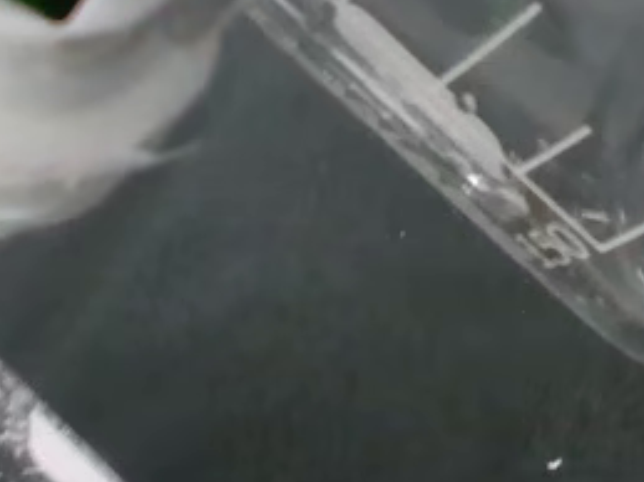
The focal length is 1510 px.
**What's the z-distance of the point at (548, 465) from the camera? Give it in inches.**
8.5 inches

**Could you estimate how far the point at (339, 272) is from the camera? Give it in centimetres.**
28.1 centimetres

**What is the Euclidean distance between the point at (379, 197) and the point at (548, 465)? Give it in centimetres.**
9.0 centimetres

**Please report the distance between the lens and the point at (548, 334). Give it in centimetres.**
23.6 centimetres

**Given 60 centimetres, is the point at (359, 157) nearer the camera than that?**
yes

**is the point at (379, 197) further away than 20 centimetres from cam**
yes

